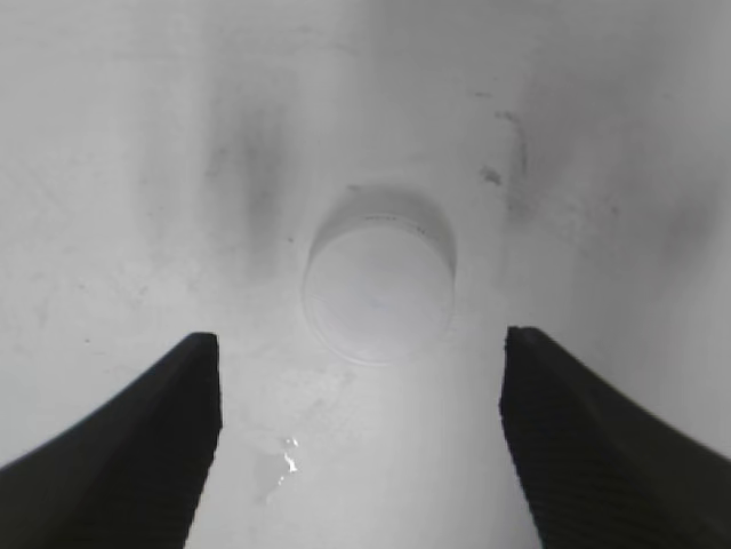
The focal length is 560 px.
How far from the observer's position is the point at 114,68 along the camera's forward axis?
138mm

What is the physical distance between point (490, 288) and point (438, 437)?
51 mm

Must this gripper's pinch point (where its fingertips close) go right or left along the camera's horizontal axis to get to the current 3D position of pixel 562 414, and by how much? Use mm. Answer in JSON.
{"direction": "right", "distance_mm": 32}

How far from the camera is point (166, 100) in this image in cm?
14.0

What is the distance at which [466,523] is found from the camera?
18.0 cm

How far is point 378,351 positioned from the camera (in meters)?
0.160

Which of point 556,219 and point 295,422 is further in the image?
point 295,422

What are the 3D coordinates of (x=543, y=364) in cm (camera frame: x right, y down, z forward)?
(3.1, 1.9, 9.9)

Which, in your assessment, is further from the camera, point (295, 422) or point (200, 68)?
point (295, 422)

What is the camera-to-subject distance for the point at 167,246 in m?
0.154

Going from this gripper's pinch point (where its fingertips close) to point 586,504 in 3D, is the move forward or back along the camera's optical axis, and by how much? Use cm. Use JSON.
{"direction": "back", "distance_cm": 3.9}

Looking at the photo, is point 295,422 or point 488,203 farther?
point 295,422

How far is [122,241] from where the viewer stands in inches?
6.10

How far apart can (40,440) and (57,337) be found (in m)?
0.041

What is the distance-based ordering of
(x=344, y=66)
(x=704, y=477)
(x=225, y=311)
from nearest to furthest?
1. (x=704, y=477)
2. (x=344, y=66)
3. (x=225, y=311)

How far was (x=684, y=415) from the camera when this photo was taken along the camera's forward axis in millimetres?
159

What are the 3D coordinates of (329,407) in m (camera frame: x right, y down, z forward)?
(-0.012, 0.046, 0.169)

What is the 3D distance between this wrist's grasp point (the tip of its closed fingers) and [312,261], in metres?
0.040

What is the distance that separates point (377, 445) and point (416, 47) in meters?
0.115

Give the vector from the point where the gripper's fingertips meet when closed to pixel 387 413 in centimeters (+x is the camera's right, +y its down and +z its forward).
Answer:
(0.7, 2.2, 4.7)

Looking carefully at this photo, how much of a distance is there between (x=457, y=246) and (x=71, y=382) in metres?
0.124

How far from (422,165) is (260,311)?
6.1cm

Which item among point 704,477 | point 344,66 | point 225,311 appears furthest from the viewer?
point 225,311

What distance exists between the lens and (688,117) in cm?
13.1

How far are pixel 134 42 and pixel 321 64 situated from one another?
0.046 m

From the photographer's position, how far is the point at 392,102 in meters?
0.136

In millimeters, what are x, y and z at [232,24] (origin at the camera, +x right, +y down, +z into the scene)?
(-32, -54, 133)
